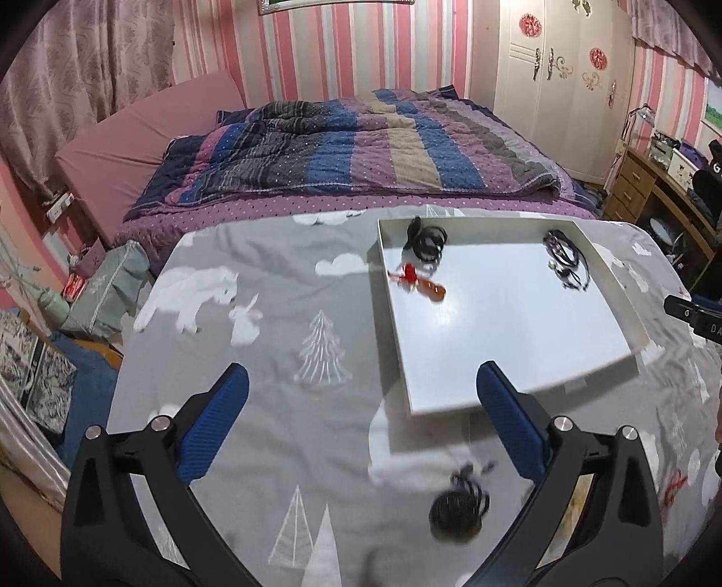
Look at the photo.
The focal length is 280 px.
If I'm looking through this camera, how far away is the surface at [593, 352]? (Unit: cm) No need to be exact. 24 centimetres
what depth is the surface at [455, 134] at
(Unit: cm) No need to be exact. 123 centimetres
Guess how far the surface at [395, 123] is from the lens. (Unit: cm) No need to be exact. 131 centimetres
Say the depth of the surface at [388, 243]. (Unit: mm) 360 millimetres
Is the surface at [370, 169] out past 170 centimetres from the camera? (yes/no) no
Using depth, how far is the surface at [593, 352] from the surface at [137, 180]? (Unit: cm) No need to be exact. 175 centimetres
